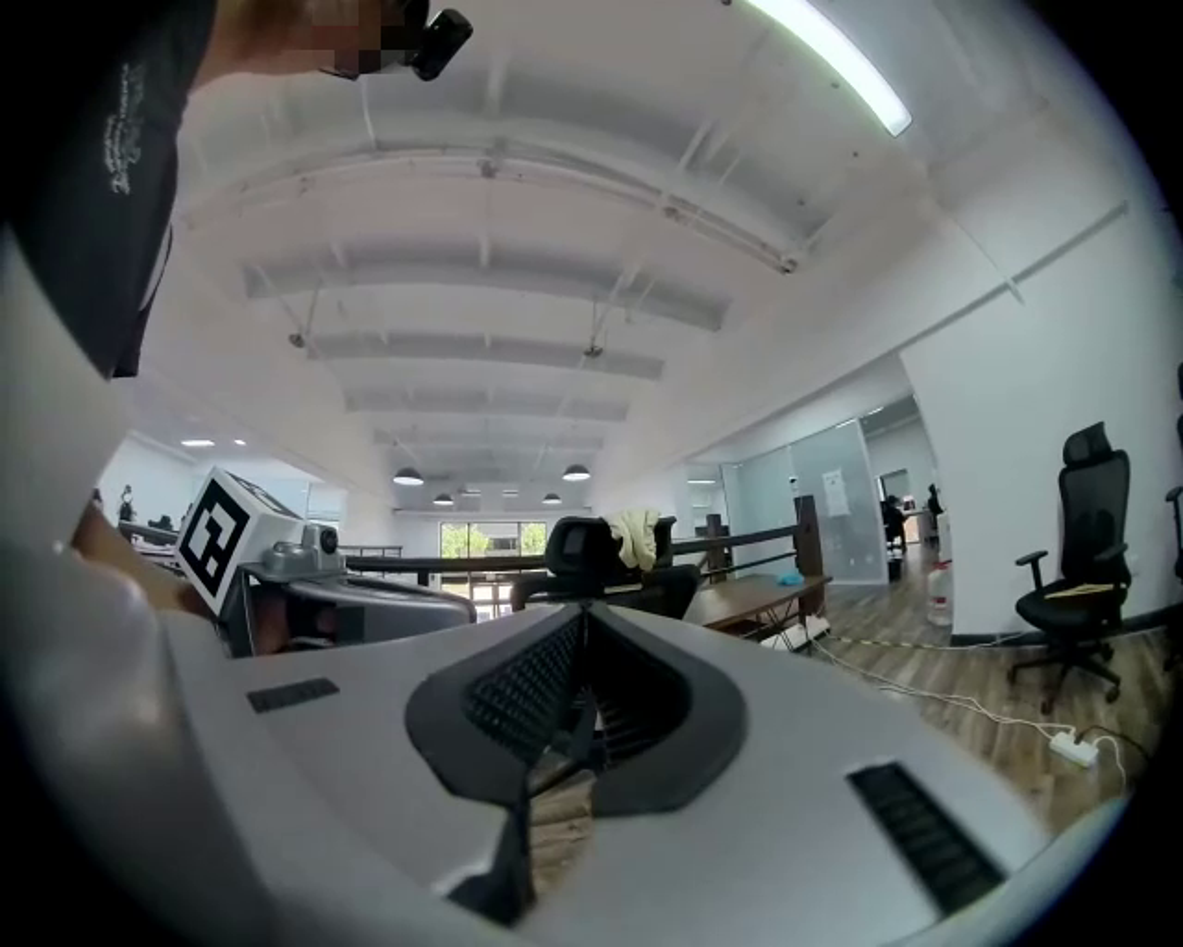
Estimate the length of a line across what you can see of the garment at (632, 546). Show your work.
True span: about 11.7 cm
Opposite edges: (632, 509), (632, 568)
Apparent span = 568 - 509 = 59 px
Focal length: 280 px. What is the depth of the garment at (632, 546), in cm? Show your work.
Distance from the camera = focal length * true span / apparent span = 280 * 11.7 / 59 = 55.5 cm
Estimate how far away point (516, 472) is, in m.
6.707
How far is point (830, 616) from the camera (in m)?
2.191
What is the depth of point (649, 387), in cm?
502.9
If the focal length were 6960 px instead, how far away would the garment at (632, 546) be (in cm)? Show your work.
Distance from the camera = focal length * true span / apparent span = 6960 * 11.7 / 59 = 1380.2 cm
